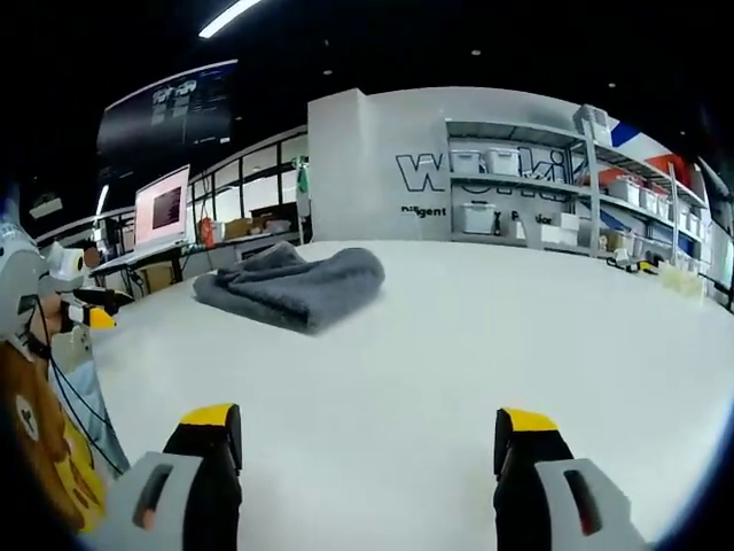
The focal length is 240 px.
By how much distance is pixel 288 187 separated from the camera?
3575 mm

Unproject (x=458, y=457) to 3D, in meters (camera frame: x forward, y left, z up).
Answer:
(0.110, -0.052, -0.095)

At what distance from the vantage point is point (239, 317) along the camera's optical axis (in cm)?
32.8

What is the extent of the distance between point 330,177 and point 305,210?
537 mm

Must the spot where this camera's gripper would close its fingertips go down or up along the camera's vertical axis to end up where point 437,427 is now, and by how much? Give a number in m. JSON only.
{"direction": "down", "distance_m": 0.031}

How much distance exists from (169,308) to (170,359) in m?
0.260

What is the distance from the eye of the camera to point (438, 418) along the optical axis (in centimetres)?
14.3

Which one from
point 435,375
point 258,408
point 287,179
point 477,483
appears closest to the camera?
point 477,483

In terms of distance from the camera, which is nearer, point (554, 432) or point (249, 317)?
point (554, 432)

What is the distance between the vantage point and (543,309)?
0.949ft

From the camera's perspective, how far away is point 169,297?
1.489 ft

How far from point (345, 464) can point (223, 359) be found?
0.588ft

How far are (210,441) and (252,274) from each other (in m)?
0.390

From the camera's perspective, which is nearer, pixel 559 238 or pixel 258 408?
pixel 258 408

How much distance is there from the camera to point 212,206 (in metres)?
4.181

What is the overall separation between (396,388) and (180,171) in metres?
0.860

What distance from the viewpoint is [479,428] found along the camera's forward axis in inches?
5.02

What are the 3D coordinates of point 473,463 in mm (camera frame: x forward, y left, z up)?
(104, -59, -96)

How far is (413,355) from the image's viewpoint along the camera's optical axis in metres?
0.221

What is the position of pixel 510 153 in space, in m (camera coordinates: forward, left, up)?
(1.931, -1.513, 1.504)

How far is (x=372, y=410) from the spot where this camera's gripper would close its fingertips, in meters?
0.040

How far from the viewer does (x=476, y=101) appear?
213.6cm

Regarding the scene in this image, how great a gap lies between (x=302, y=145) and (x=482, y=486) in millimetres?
4218

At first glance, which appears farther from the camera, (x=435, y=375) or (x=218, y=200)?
(x=218, y=200)

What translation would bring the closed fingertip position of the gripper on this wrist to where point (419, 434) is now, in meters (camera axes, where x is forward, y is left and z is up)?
(0.004, -0.020, -0.033)

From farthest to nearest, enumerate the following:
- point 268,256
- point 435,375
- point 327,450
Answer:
point 268,256 → point 435,375 → point 327,450

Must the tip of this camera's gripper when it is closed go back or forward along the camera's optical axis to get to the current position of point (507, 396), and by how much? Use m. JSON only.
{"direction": "forward", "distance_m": 0.023}
